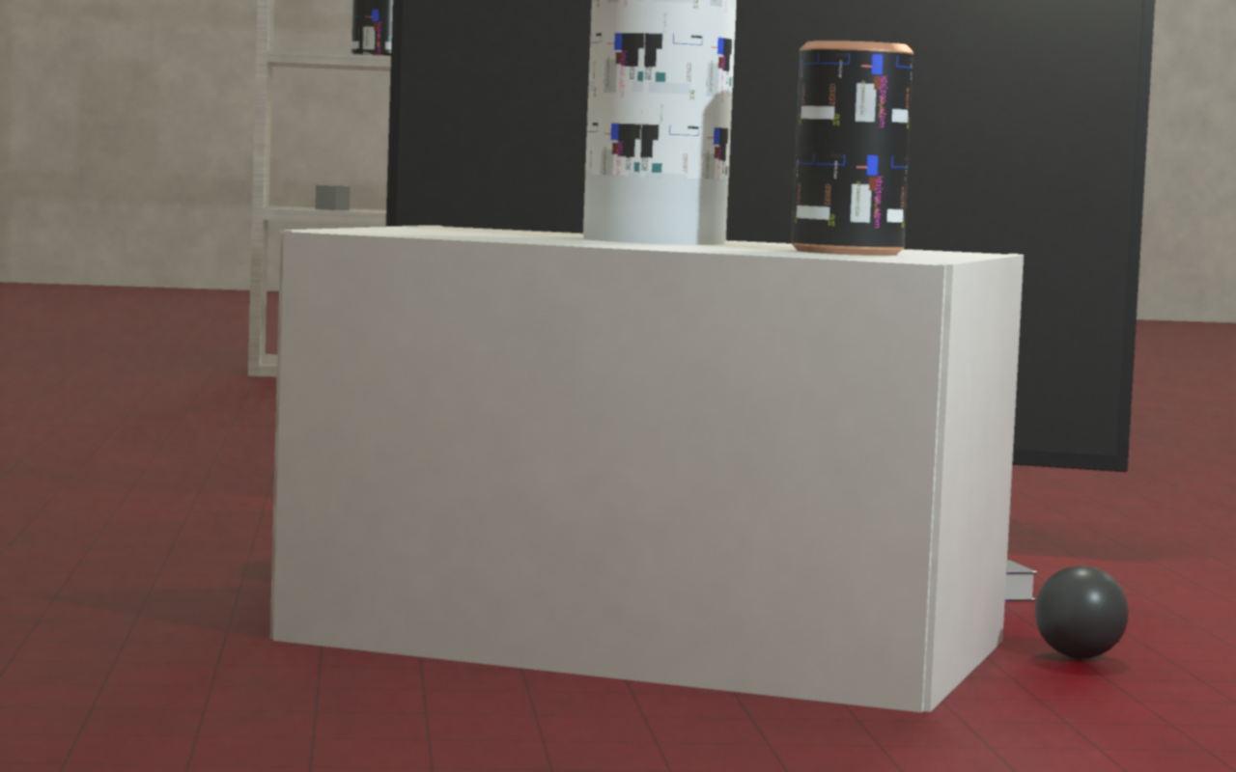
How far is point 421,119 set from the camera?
197.3 cm

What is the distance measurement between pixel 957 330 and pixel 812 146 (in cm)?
15.1

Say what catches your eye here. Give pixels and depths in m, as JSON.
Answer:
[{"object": "can", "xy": [852, 148], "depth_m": 1.395}]

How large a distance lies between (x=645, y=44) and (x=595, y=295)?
0.579 feet

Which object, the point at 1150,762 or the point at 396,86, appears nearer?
the point at 1150,762

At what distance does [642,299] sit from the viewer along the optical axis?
53.61 inches

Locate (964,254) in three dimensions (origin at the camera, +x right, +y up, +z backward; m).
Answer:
(0.213, 0.081, -1.499)

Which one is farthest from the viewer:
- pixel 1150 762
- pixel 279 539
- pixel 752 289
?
pixel 279 539

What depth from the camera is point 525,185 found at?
6.424 ft

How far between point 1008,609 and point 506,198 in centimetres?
55.9

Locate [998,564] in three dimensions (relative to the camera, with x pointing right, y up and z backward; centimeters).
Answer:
(23.5, -11.0, -150.8)

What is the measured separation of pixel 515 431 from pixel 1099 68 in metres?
0.676

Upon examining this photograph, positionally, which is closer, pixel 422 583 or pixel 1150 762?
pixel 1150 762

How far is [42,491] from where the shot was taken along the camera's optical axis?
2029mm

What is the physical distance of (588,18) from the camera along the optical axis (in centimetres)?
193.5

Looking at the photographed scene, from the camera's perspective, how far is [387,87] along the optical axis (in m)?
4.993

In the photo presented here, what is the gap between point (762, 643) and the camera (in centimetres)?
135.4

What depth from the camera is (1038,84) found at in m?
1.859
